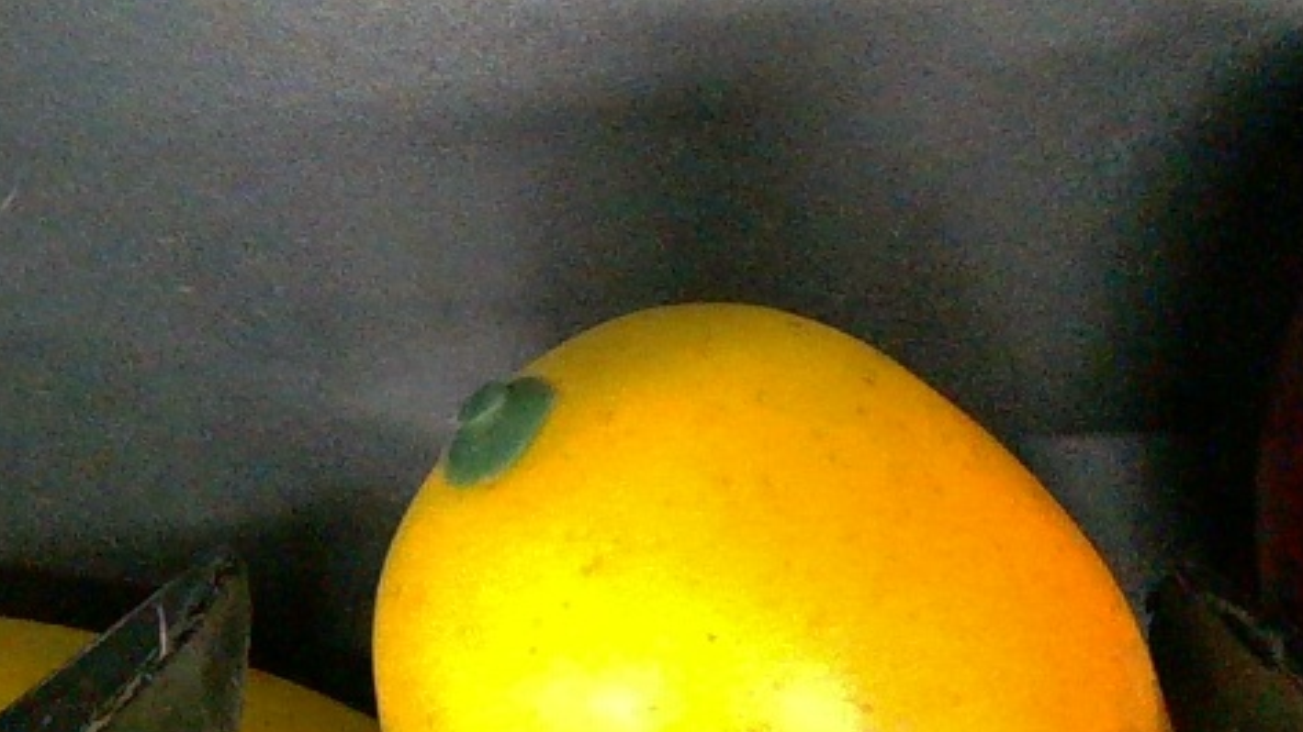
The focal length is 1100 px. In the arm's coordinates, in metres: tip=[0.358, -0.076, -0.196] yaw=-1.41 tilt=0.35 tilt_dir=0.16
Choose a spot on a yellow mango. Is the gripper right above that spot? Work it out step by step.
Yellow mango: pixel (775, 700)
Where the gripper would land: (696, 597)
Offset right in the image ≈ 0.002 m
Offset up in the image ≈ 0.007 m, after correcting for the viewing angle (in raw pixels, the point is below the landing spot)
Image right, in the arm's axes = (cos(yaw), sin(yaw)) = (cos(-1.41), sin(-1.41)) = (0.160, -0.987)
Image up, in the arm's axes = (-sin(yaw), cos(yaw)) = (0.987, 0.160)
Move = offset right × image right + offset up × image up = 0.002 × (0.160, -0.987) + 0.007 × (0.987, 0.160) = (0.007, -0.001) m
Goal = tip + move = (0.358, -0.076) + (0.007, -0.001) = (0.365, -0.077) m
Length of the move = √(0.007² + (-0.001)²) = 0.007 m
Lined up (within 0.02 m)? 0.007 < 0.02, so yes
